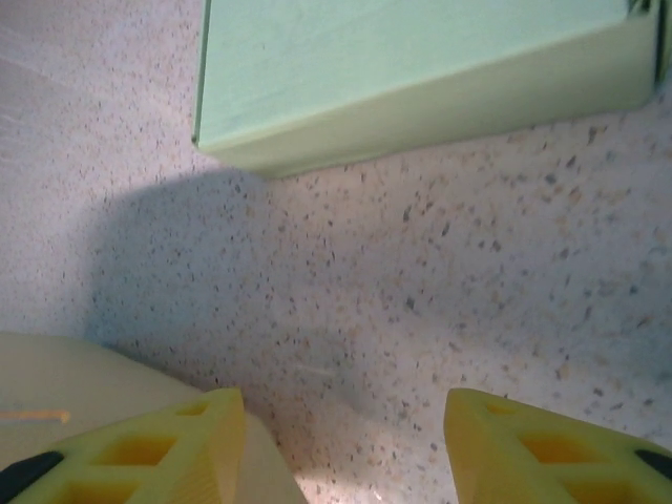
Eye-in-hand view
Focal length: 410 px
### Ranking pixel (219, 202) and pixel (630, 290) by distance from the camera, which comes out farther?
pixel (219, 202)

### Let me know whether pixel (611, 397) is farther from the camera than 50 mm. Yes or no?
yes

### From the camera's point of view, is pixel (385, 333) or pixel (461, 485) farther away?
pixel (385, 333)

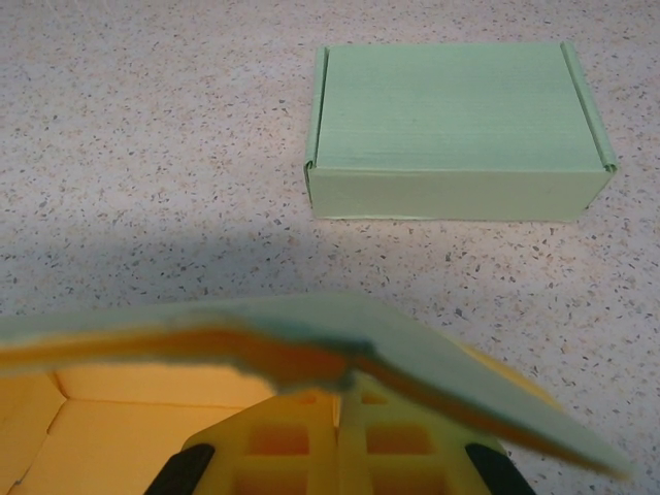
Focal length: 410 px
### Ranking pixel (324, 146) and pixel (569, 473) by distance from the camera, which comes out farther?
pixel (324, 146)

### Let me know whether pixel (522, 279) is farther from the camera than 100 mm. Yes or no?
yes

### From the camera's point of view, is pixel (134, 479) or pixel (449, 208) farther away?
pixel (449, 208)

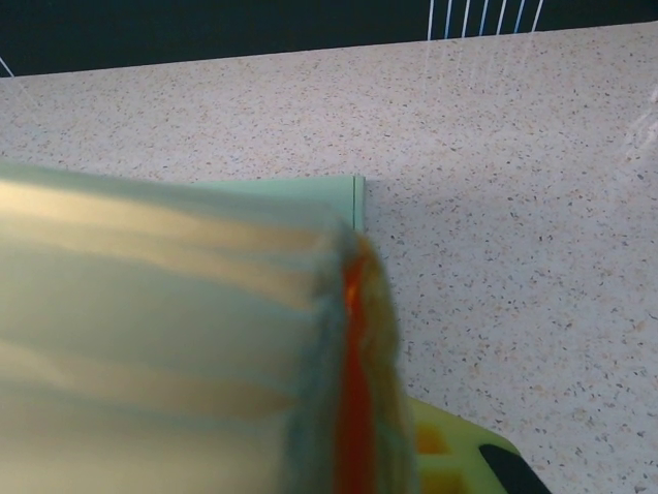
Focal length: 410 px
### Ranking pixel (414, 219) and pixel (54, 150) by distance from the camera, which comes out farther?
pixel (54, 150)

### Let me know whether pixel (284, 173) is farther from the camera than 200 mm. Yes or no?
yes

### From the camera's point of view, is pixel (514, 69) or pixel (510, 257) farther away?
pixel (514, 69)

